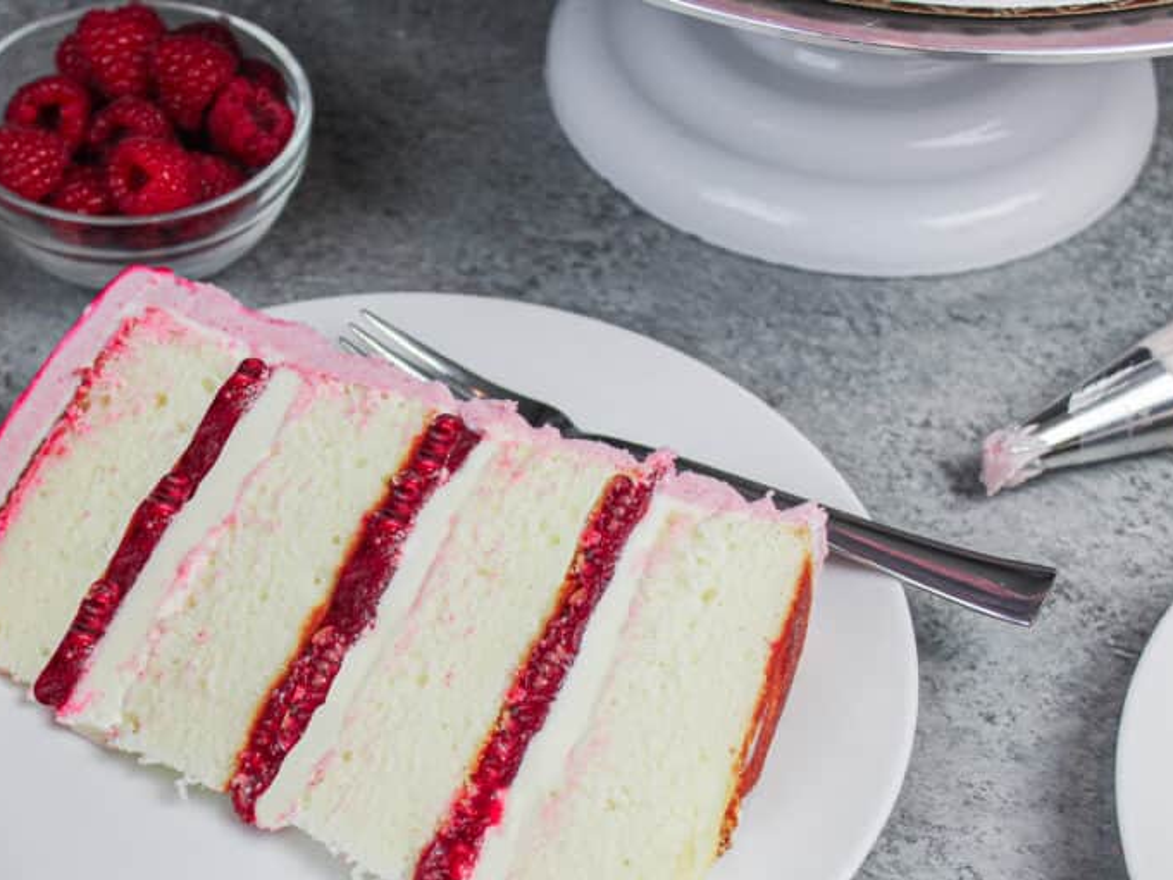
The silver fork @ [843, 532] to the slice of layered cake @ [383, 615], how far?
9.8 centimeters.
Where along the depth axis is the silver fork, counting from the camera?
61.6 centimeters.
